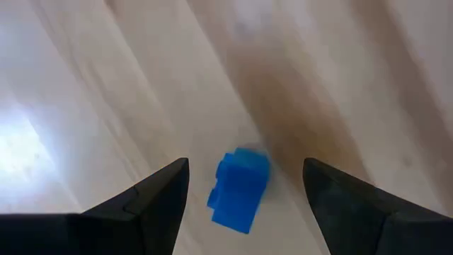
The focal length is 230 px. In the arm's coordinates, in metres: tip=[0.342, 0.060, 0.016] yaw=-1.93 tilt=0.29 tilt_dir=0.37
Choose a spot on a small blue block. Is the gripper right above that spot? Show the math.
Small blue block: at (241, 189)
Where the gripper would land: (250, 167)
Gap right in the picture ≈ -0.003 m
Gap up in the picture ≈ -0.011 m
Picture right, in the arm's axes = (cos(yaw), sin(yaw)) = (cos(-1.93), sin(-1.93)) = (-0.352, -0.936)
Picture up, in the arm's axes = (-sin(yaw), cos(yaw)) = (0.936, -0.352)
Move = gap right × picture right + gap up × picture up = -0.003 × (-0.352, -0.936) + (-0.011) × (0.936, -0.352) = (-0.009, 0.007) m
New position = tip + move = (0.342, 0.060) + (-0.009, 0.007) = (0.333, 0.067) m
Distance to move = √((-0.009)² + 0.007²) = 0.011 m
Lined up (within 0.02 m)? 0.011 < 0.02, so yes
